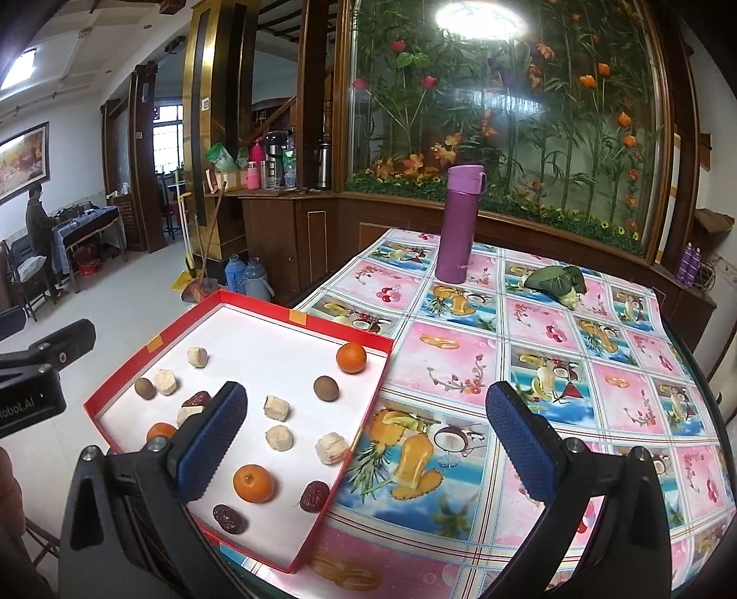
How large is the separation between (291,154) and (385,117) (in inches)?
25.66

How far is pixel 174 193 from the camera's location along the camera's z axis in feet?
10.653

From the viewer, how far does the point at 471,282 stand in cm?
53.8

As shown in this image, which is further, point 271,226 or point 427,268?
point 271,226

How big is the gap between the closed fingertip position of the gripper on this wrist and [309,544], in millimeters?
143

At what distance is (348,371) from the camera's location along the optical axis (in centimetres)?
30.1

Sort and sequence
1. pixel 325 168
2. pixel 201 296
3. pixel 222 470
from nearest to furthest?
1. pixel 222 470
2. pixel 325 168
3. pixel 201 296

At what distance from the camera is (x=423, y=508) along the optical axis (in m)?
0.181

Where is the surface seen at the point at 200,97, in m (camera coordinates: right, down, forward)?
(-1.216, -1.528, 1.411)

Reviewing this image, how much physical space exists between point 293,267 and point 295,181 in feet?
1.741

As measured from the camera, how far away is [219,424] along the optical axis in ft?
0.267

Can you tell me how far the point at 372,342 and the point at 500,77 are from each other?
1432mm

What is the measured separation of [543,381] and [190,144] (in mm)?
2490

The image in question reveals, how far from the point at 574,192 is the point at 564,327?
114.6 centimetres

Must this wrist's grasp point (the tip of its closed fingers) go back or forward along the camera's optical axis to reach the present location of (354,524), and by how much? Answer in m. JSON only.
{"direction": "forward", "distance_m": 0.040}

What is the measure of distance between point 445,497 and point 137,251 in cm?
429.3

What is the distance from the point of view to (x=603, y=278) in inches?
20.21

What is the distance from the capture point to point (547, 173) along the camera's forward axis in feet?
3.568

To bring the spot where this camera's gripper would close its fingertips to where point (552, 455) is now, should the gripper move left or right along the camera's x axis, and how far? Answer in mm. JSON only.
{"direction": "right", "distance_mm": 51}

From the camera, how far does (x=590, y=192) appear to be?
40.23 inches

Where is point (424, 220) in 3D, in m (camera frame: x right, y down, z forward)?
(0.301, -0.422, 1.373)

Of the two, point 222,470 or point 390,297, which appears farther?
point 390,297

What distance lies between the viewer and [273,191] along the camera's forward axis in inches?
60.76

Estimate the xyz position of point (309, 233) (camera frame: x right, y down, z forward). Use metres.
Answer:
(-0.317, -0.403, 1.581)

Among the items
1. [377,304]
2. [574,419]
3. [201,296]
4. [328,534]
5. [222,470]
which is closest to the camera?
[328,534]

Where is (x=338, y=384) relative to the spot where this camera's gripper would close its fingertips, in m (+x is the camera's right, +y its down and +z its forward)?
(-0.029, 0.049, 0.165)

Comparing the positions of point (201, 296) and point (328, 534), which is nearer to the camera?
point (328, 534)
